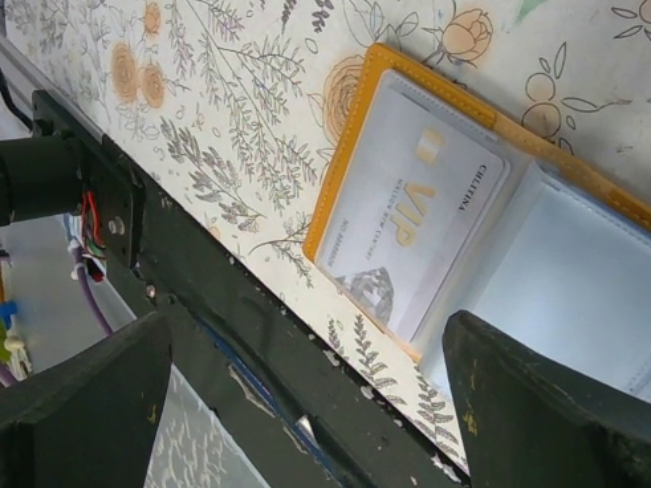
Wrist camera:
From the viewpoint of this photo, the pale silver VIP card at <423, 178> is 20 centimeters away.
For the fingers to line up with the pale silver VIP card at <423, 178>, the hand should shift 4 centimeters to the right.
